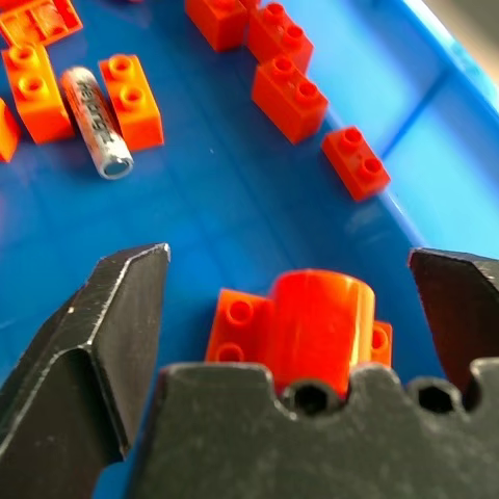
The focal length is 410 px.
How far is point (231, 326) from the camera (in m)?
0.13
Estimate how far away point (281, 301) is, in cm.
11.8
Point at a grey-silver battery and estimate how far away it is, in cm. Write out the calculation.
Pixel: (107, 148)
Opposite edges: (80, 130), (110, 116)
Span in the image = √((110 - 80)² + (130 - 116)²) = 33 px
Real span ≈ 1.3 cm
Depth = focal length × real span / span in the image = 410 × 1.3 / 33 = 16.2 cm
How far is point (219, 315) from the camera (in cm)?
13.2
